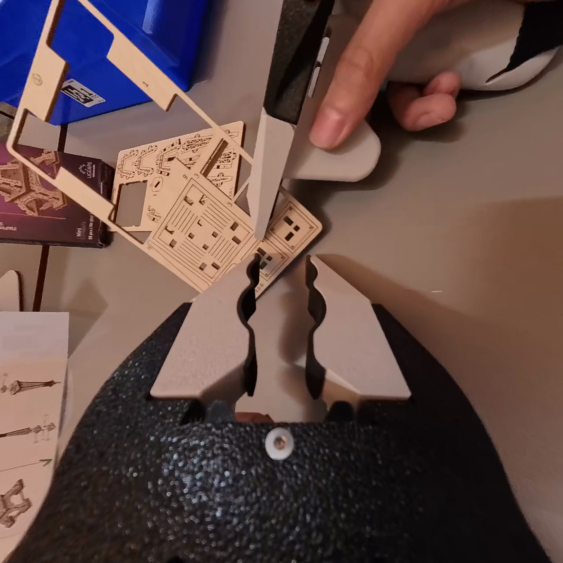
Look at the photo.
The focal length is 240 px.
Prompt: Are the camera and the instruction sheet near (30, 397) separated by more than 40 centimeters?
Response: no

Prompt: Determine whether the purple kit box near (45, 197) is located at a distance greater than 10 centimeters from the camera.
Response: yes

Prompt: How far is the purple kit box near (45, 197) to the instruction sheet near (30, 397)? (Unit: centimetres)
Response: It's about 20.2 centimeters.

Prompt: Estimate the distance from the camera to the point at (289, 132). (Unit: centimetres)
Response: Around 10.1 centimeters.

Prompt: The point at (338, 469) closer than 2.7 centimeters to the lens?
Response: no

Prompt: From the camera, how far is the point at (18, 308)? (Unit: centimetres)
Response: About 32.2 centimeters.

